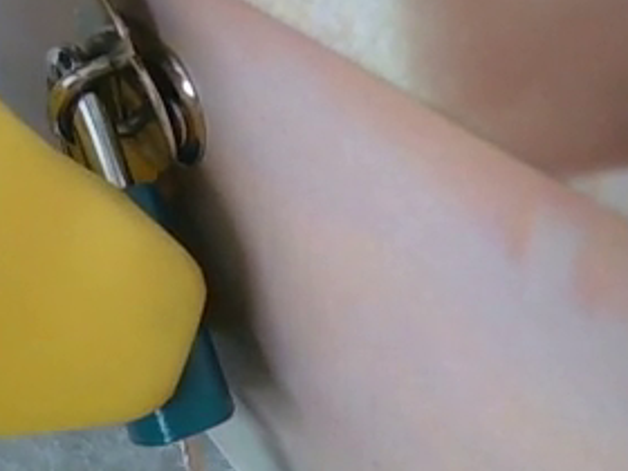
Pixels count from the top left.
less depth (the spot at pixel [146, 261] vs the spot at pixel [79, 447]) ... The spot at pixel [146, 261].
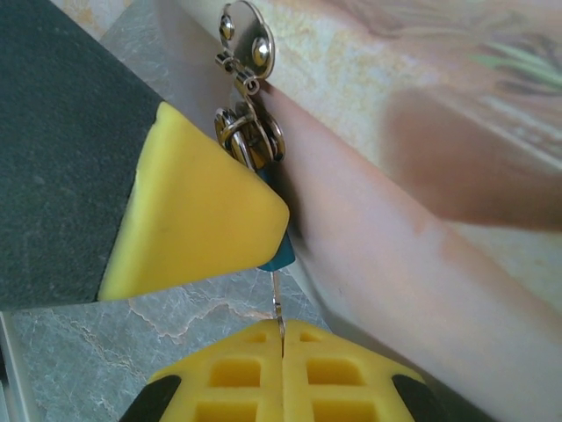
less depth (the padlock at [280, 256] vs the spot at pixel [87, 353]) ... The padlock at [280, 256].
